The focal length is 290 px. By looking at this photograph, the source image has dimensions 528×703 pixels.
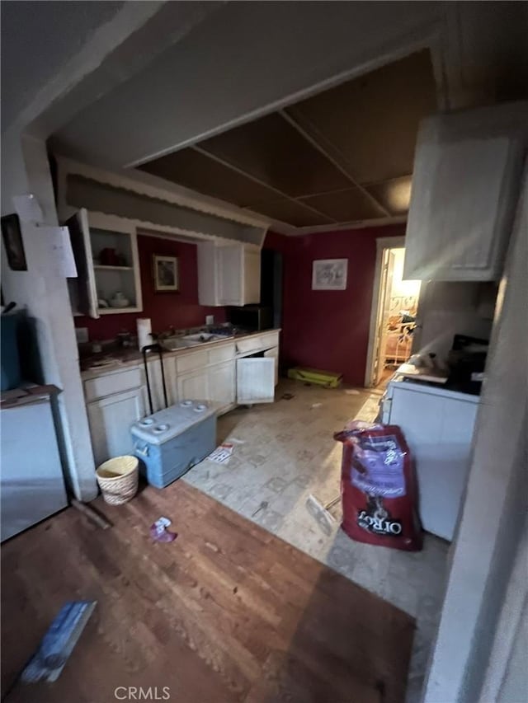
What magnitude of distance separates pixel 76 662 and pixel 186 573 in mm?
476

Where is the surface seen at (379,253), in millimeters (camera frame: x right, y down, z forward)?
(1440, -1220, 3588)

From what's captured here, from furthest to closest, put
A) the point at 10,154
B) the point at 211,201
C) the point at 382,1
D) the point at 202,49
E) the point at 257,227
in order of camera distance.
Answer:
the point at 257,227 > the point at 211,201 > the point at 10,154 > the point at 202,49 > the point at 382,1

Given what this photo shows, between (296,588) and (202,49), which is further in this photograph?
(296,588)

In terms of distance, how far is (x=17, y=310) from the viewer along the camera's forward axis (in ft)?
5.65

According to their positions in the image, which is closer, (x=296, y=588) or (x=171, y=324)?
(x=296, y=588)

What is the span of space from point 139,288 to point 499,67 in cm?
234

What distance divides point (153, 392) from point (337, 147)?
6.75 ft

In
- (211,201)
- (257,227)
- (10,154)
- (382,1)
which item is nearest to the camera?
(382,1)

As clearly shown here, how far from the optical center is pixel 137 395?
215cm

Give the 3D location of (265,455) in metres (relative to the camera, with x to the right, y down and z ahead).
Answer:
(0.01, 0.87, 2.40)

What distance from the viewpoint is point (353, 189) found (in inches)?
90.2

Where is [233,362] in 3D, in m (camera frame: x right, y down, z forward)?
(-0.33, 0.12, 3.12)

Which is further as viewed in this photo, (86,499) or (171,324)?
(171,324)

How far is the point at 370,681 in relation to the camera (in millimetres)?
1056

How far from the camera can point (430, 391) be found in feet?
5.08

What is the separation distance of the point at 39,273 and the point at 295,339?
3.46 metres

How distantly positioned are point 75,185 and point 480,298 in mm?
2903

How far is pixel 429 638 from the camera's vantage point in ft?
3.84

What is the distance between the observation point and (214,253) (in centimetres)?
313

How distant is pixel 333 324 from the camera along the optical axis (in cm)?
413

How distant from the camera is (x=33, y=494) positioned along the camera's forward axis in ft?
5.46

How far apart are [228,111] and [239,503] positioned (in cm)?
214
